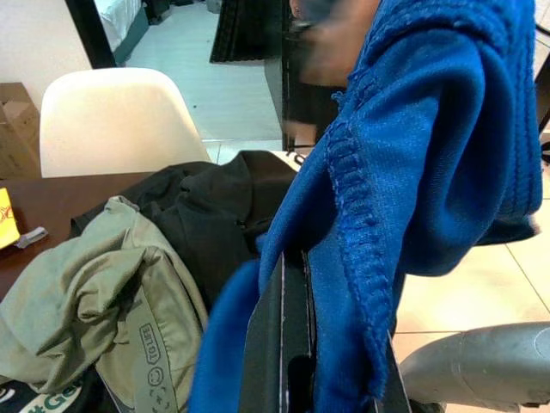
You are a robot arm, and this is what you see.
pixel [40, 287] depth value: 0.325 m.
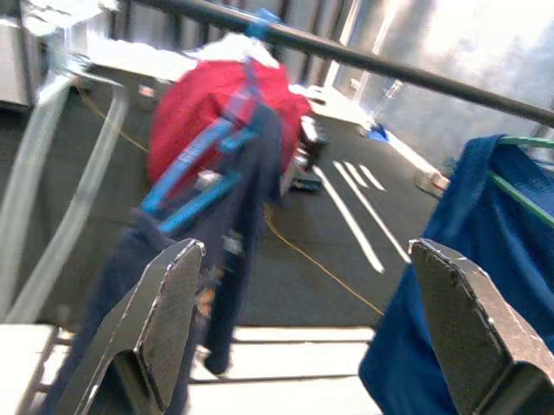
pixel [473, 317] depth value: 0.077 m.
